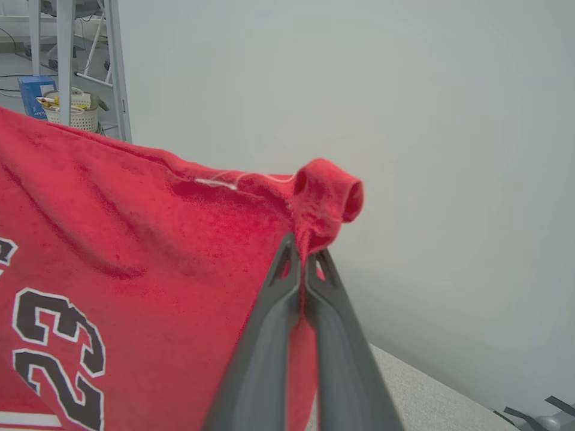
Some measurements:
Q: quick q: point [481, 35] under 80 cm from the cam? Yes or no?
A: yes
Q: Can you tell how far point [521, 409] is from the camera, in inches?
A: Approximately 21.9 in.
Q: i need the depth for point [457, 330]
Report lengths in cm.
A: It's roughly 55.7 cm from the lens.
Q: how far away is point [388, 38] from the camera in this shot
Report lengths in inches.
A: About 16.4 in.
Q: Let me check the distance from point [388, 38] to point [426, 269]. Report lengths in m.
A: 0.390 m or so.
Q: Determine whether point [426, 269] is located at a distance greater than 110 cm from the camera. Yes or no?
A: no
